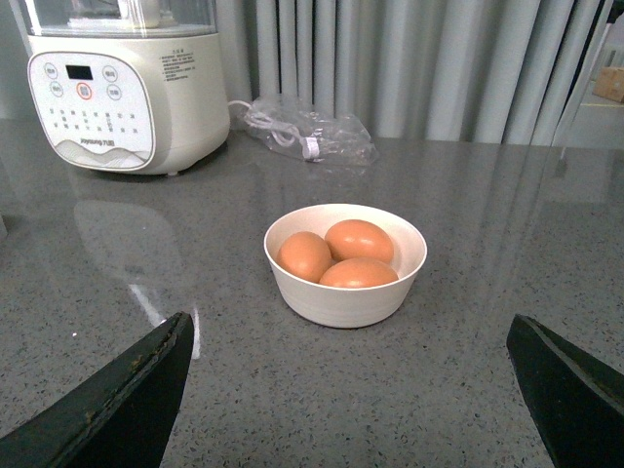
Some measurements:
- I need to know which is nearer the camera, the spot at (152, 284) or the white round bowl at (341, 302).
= white round bowl at (341, 302)
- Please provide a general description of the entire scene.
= A white bowl holding three brown, egg-shaped objects rests on a dark, speckled surface. Behind it are a white appliance with a control panel, a clear plastic bag with a white cable, and a pale curtain. Two dark gripper fingers extend into view from the lower corners.
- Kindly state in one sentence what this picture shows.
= The picture shows a white bowl of brown, egg-shaped objects on a dark, speckled surface, with a white appliance behind it and two dark gripper fingers in the foreground.
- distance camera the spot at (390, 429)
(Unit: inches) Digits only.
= 8.3
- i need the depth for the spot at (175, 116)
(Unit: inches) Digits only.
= 17.9
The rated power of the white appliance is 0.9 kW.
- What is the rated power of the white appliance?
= The rated power of the white appliance is 0.9 kW.
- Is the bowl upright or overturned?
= Upright.
